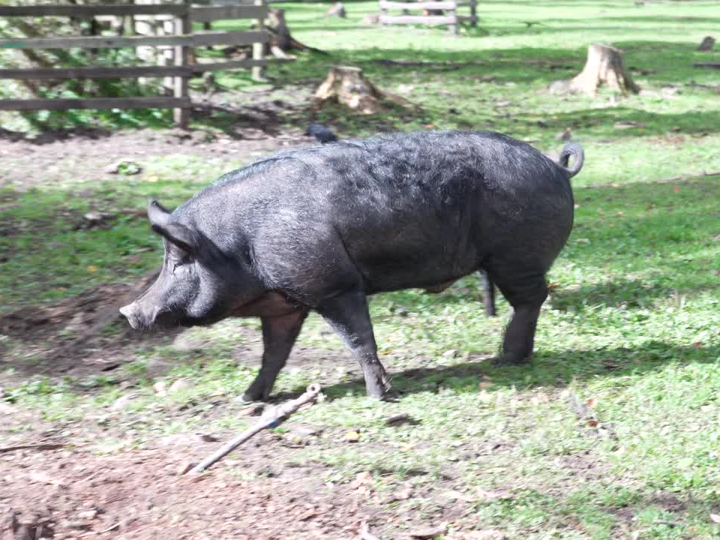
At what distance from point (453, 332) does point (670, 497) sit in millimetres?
2590

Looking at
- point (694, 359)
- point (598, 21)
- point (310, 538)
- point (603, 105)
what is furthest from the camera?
point (598, 21)

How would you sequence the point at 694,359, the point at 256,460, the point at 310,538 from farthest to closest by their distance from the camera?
the point at 694,359 → the point at 256,460 → the point at 310,538

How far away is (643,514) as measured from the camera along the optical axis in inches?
176

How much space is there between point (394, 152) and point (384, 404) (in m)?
1.45

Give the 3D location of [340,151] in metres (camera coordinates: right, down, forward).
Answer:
(-0.11, -0.68, 5.78)

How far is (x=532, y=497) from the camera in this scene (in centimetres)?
465

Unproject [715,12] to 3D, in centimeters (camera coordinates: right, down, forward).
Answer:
(1296, -939, 3642)

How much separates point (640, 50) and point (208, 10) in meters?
11.5

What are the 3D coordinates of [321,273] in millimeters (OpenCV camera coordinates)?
(-209, 18, 5463)

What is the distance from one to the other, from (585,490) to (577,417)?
0.85m

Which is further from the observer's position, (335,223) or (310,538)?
(335,223)

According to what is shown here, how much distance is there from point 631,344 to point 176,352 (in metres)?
3.06

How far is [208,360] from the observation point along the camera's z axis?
667 centimetres

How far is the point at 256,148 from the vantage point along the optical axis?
1274 cm

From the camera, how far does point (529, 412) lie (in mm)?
5618

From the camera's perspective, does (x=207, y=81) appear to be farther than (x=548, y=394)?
Yes

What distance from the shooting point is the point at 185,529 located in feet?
14.3

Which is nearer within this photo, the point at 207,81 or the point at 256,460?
the point at 256,460

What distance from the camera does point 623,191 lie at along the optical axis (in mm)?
11098

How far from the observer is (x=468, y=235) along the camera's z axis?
591 cm

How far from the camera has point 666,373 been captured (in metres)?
6.09

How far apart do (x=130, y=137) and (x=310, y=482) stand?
9.05 meters
